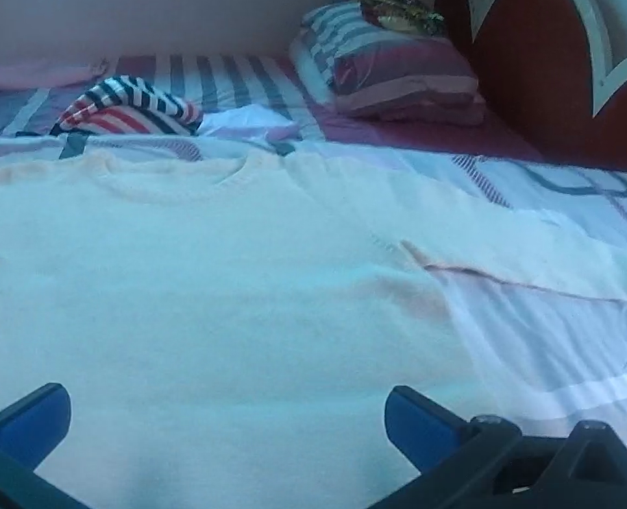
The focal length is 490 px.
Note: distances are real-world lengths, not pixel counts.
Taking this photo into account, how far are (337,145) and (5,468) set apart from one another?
0.525 meters

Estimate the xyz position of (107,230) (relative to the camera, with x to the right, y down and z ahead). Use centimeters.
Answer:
(-16.0, -2.0, 35.2)

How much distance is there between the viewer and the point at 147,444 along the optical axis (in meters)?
0.217

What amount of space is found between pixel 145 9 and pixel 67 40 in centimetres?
34.2

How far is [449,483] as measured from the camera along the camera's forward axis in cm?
7.5

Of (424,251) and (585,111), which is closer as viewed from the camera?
(424,251)

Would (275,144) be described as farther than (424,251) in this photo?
Yes

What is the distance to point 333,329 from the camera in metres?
0.308

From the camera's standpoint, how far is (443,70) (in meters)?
1.368

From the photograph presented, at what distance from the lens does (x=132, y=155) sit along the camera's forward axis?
467mm

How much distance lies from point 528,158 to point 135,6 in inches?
60.57

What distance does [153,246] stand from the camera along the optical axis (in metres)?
0.345

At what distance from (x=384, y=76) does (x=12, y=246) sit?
1254mm

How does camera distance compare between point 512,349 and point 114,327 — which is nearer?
point 114,327

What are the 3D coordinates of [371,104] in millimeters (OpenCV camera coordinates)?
(182, -443, 1384)

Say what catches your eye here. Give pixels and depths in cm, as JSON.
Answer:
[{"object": "cream knitted sweater", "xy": [178, 276], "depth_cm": 32.4}, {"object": "striped garment", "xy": [132, 111], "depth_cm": 87.8}, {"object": "red headboard", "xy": [567, 56], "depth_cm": 123.5}, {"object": "pink cloth", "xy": [28, 74], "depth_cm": 141.8}, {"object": "striped pillow", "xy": [392, 62], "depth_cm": 135.4}]

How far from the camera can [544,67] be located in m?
1.342

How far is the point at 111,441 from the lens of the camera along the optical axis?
0.213 meters
